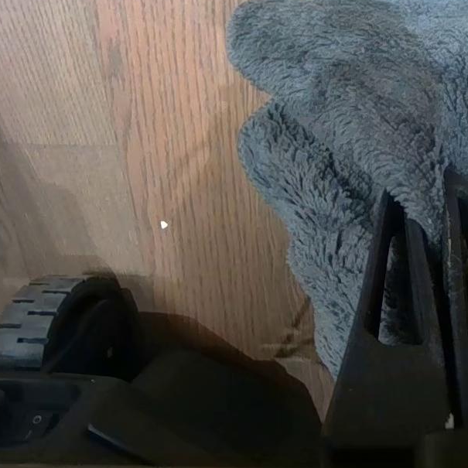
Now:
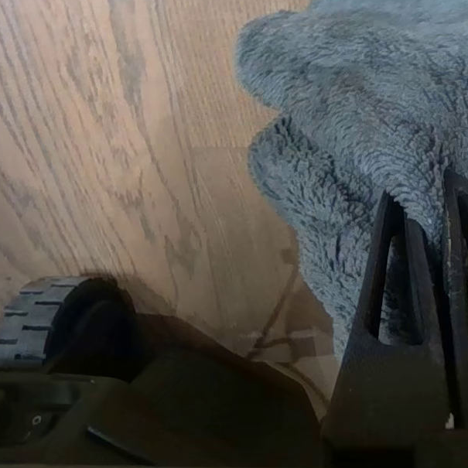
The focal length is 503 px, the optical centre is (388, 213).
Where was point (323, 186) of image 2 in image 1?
moved
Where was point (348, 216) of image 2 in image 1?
moved
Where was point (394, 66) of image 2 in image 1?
moved
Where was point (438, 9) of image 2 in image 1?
moved
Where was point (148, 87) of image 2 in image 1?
out of view
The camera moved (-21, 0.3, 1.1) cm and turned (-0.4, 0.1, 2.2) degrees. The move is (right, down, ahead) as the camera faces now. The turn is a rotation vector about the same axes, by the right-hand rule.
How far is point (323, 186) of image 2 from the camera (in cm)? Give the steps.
In image 1: it moved, so can't triangulate
Estimated depth ≈ 14.3 cm
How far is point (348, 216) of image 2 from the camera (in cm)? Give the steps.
In image 1: it moved, so can't triangulate
Estimated depth ≈ 14.0 cm
